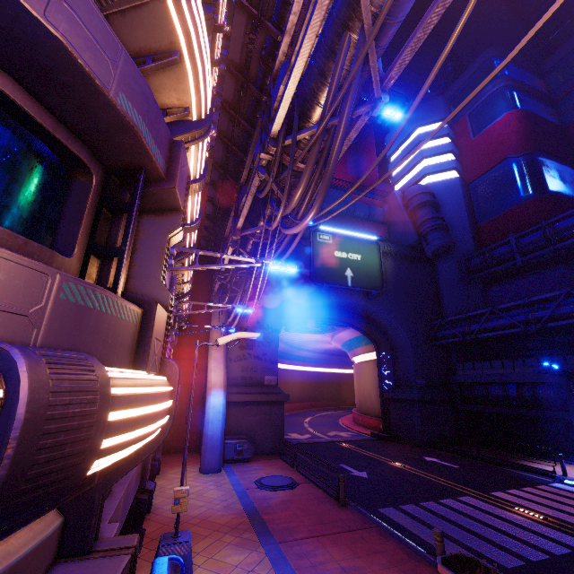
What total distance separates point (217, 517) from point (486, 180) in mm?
37034

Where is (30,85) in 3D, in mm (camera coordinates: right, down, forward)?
(-2108, -1658, 2363)

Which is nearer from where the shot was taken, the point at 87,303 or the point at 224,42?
the point at 87,303

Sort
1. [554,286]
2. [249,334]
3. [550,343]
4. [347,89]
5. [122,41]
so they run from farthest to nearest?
[554,286], [550,343], [249,334], [347,89], [122,41]

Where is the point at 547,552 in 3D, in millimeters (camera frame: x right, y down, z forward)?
(8014, 8180, 8828)

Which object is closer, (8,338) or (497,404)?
(8,338)

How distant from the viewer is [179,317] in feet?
59.0

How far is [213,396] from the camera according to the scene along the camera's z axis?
55.5ft

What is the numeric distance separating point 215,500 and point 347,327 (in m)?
24.3

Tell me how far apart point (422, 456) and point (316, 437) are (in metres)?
10.2

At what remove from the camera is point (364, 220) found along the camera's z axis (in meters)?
32.9

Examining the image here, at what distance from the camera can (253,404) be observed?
2059 centimetres

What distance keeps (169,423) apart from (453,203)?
3687 centimetres

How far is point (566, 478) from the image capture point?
15445 mm

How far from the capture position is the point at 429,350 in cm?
2786

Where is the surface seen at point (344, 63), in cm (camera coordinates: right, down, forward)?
(116, -449, 575)

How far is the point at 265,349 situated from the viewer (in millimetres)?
22531

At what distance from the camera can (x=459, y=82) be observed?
117 feet

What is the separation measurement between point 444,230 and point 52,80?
31.2 m

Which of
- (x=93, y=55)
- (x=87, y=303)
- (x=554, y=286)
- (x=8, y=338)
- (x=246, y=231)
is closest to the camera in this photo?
(x=8, y=338)

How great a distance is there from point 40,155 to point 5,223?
77 centimetres

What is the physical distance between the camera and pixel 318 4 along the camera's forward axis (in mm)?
4891

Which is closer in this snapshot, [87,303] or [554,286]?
[87,303]
